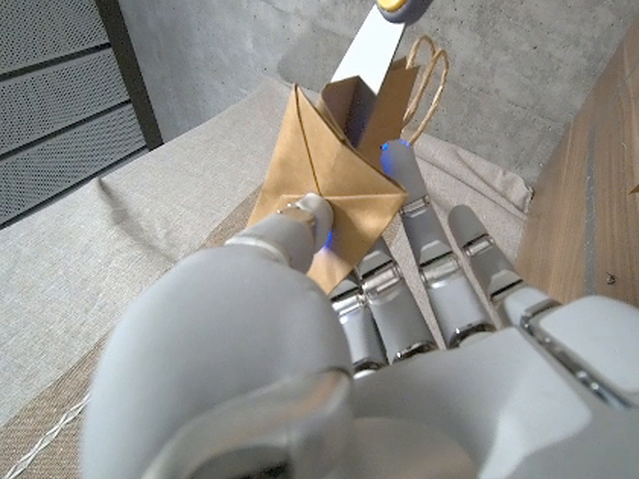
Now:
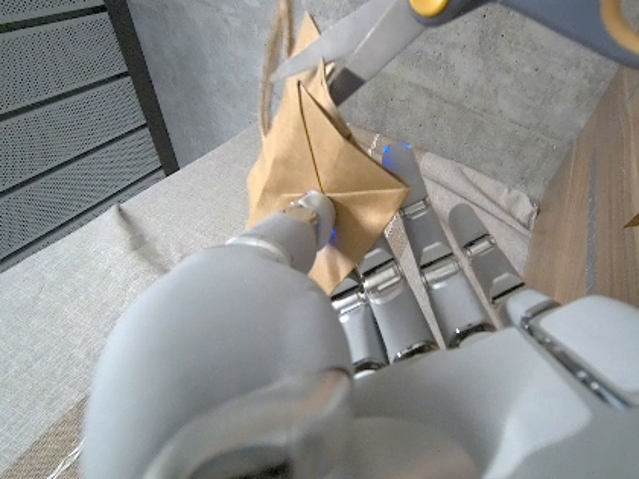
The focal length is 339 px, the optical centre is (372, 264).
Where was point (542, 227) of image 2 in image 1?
[537, 210]
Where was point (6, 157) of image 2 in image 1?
out of view
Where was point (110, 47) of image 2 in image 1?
[90, 16]
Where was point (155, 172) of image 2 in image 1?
[140, 151]
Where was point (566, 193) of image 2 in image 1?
[563, 174]
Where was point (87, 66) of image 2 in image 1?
[62, 35]
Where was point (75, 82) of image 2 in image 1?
[49, 53]
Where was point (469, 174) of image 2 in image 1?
[464, 156]
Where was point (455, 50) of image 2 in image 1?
[452, 26]
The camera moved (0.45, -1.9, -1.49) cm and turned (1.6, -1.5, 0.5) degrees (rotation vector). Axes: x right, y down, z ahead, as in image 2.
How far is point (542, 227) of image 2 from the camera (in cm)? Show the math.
In image 1: (537, 210)
Lens distortion: small
With the camera's turn undone = (537, 210) rotated by (-1.6, 1.5, -0.5) degrees = (547, 218)
Disparity in y = 218 - 227 = -9 px, too small to triangulate
Depth by eye ~ 78.6 cm
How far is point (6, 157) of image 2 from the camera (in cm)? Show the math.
In image 1: out of view, so can't triangulate
Depth by eye ~ 106.8 cm
